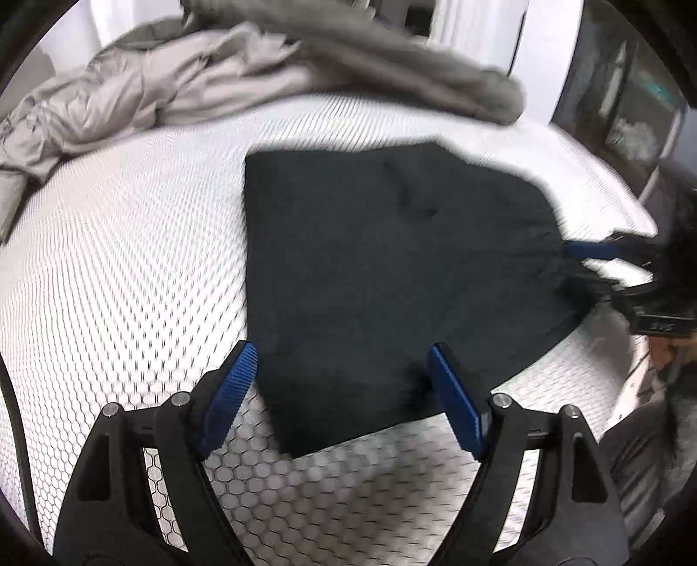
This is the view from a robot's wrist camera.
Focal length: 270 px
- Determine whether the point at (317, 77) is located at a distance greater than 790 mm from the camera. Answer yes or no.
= No
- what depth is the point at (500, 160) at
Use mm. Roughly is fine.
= 411
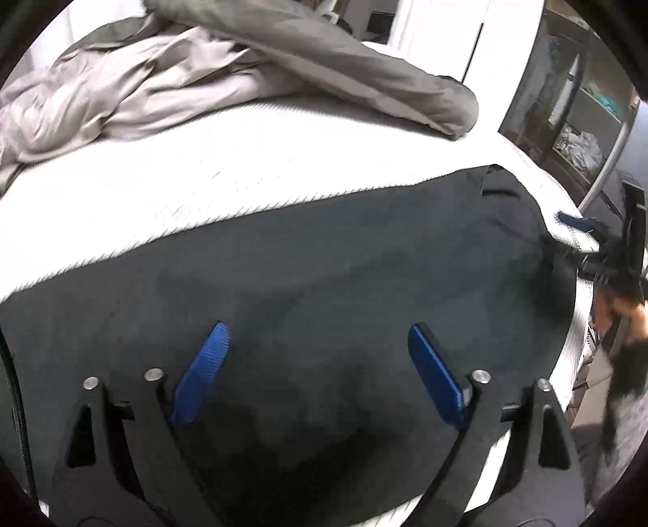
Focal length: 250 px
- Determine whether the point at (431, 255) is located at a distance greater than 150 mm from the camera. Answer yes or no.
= Yes
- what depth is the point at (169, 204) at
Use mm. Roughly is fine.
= 266
